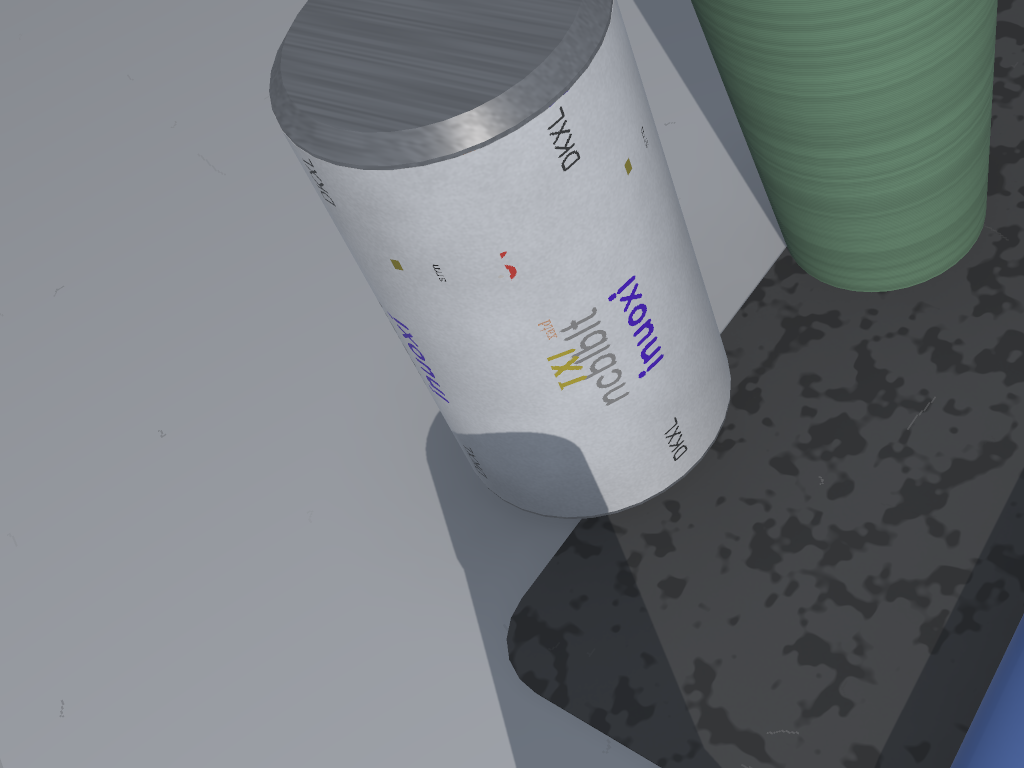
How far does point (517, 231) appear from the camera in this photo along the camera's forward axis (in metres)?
0.272

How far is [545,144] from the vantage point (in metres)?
0.262

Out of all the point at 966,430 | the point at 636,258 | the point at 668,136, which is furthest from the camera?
the point at 668,136

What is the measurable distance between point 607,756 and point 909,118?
145 millimetres

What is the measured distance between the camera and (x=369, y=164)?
0.855 ft

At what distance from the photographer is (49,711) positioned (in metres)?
0.361

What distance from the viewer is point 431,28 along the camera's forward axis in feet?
0.893

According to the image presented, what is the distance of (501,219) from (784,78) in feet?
0.249

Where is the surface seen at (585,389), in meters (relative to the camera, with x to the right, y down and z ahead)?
(0.015, 0.001, 0.308)

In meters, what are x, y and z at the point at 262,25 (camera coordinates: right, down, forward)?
(-0.083, -0.120, 0.508)

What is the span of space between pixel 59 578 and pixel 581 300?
17.3 centimetres

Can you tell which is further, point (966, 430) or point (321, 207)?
point (321, 207)

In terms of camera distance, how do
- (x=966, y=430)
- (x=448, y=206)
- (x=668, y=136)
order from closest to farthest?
(x=448, y=206), (x=966, y=430), (x=668, y=136)

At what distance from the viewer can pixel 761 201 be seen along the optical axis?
392 millimetres

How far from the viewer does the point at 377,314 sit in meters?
0.409

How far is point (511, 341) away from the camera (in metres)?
0.294

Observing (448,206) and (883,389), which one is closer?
(448,206)

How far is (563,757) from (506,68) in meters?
0.143

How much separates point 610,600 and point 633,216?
0.300 ft

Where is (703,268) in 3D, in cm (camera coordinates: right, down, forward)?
(4.8, -2.9, 38.4)

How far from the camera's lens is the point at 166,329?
1.412ft

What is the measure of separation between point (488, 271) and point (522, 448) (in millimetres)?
57
